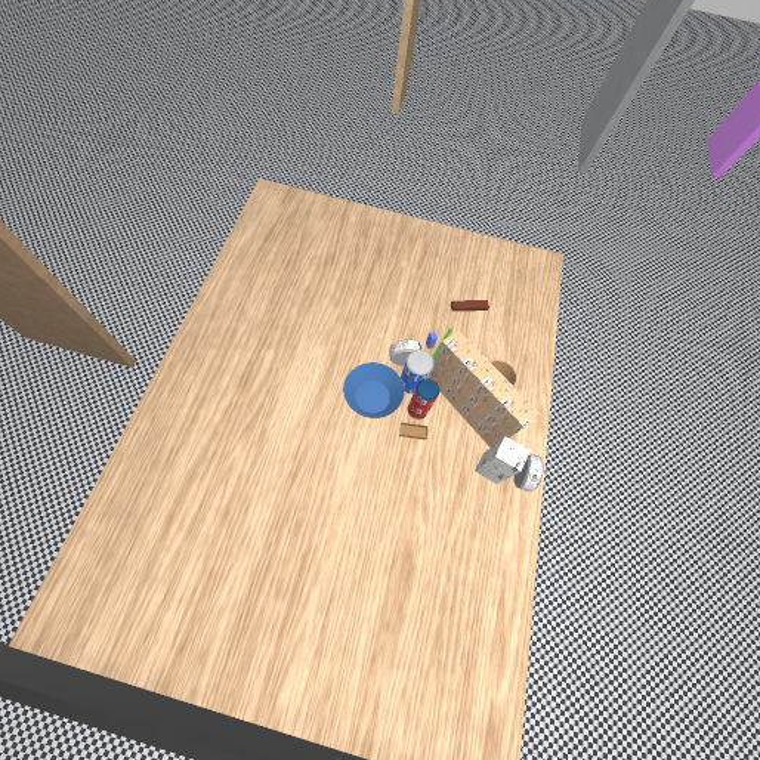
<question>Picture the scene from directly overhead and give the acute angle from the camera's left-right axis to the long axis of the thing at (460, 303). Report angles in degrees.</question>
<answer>5</answer>
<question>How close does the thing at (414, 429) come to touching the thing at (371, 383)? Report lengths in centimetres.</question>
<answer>3.9</answer>
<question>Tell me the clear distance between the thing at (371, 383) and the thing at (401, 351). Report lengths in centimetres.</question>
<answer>2.6</answer>
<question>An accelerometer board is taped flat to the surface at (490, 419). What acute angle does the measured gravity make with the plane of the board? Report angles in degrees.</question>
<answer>0</answer>
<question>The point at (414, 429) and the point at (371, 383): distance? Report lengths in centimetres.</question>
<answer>16.2</answer>
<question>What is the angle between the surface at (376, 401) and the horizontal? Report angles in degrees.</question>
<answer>1</answer>
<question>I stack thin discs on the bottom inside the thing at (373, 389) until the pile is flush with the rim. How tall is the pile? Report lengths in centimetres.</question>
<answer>4.4</answer>
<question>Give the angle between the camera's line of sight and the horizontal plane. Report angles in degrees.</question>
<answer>64</answer>
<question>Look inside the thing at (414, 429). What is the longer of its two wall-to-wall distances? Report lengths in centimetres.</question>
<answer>6.3</answer>
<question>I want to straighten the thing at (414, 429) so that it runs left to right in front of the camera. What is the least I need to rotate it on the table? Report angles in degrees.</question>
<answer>6</answer>
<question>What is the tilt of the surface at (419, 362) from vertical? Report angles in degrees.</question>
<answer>89</answer>
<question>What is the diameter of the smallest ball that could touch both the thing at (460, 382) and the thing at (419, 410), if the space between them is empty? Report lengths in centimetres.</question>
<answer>5.5</answer>
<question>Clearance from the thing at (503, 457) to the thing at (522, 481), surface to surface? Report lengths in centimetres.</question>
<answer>2.2</answer>
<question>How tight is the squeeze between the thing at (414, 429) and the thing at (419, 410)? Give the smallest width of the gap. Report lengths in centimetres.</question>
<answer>1.6</answer>
